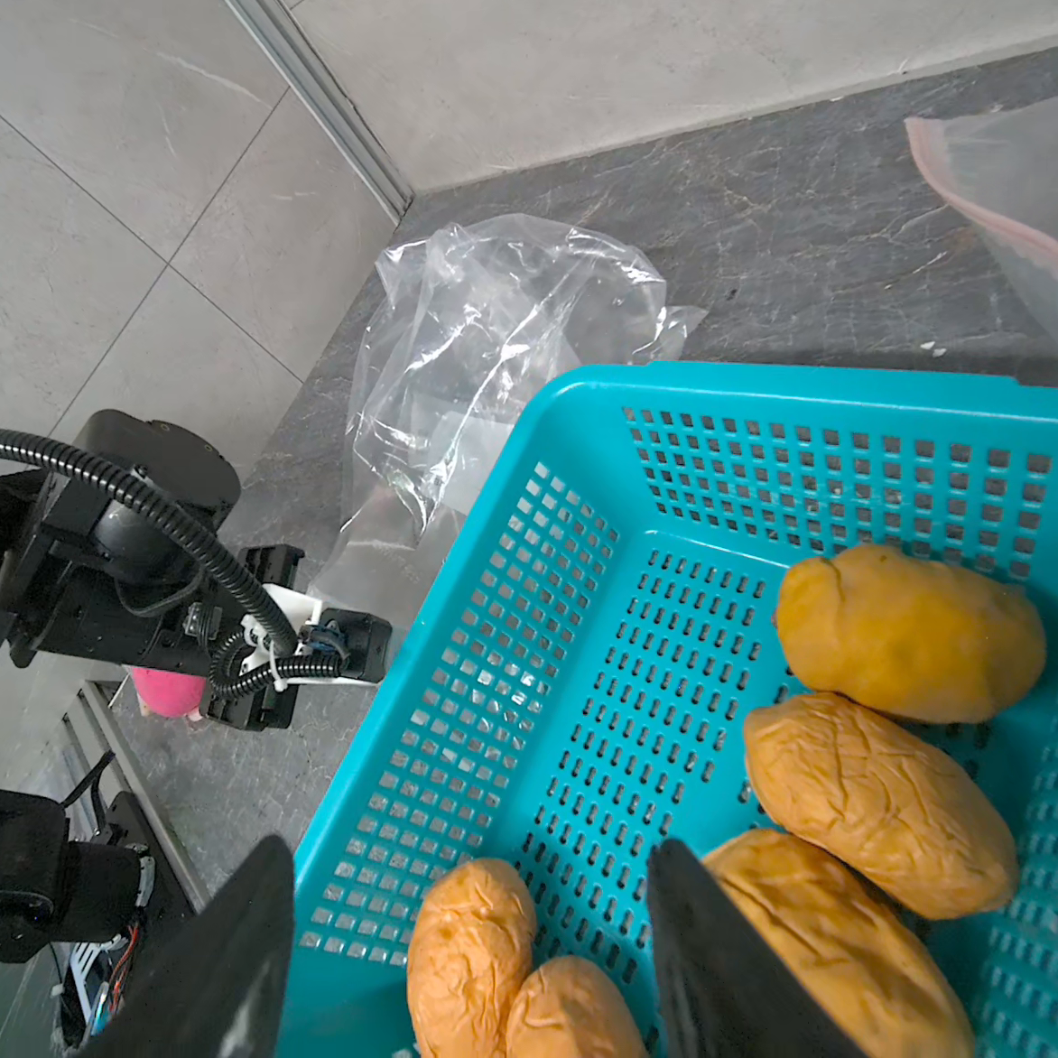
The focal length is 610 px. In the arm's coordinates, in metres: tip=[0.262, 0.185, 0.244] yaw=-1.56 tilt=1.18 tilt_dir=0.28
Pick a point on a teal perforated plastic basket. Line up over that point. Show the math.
Teal perforated plastic basket: at (548, 747)
Spot straight below the gripper: (783, 952)
Gap right in the picture: about -0.100 m
Gap up in the picture: about 0.093 m
Picture right, in the arm's axes = (cos(yaw), sin(yaw)) = (cos(-1.56), sin(-1.56)) = (0.011, -1.000)
Picture up, in the arm's axes = (-sin(yaw), cos(yaw)) = (1.000, 0.011)
Move = gap right * picture right + gap up * picture up = -0.100 * (0.011, -1.000) + 0.093 * (1.000, 0.011) = (0.092, 0.101) m
Target = tip + move = (0.262, 0.185) + (0.092, 0.101) = (0.354, 0.286) m
Length of the move = sqrt(0.092^2 + 0.101^2) = 0.137 m
Lined up before the move (within 0.02 m)? 0.137 >= 0.02, so no
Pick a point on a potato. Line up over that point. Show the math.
Potato: at (909, 635)
Spot straight below the gripper: (783, 952)
Gap right in the picture: about 0.080 m
Gap up in the picture: about 0.085 m
Picture right, in the arm's axes = (cos(yaw), sin(yaw)) = (cos(-1.56), sin(-1.56)) = (0.011, -1.000)
Picture up, in the arm's axes = (-sin(yaw), cos(yaw)) = (1.000, 0.011)
Move = gap right * picture right + gap up * picture up = 0.080 * (0.011, -1.000) + 0.085 * (1.000, 0.011) = (0.086, -0.079) m
Target = tip + move = (0.262, 0.185) + (0.086, -0.079) = (0.348, 0.106) m
Length of the move = sqrt(0.086^2 + (-0.079)^2) = 0.117 m
Lined up before the move (within 0.02 m)? 0.117 >= 0.02, so no
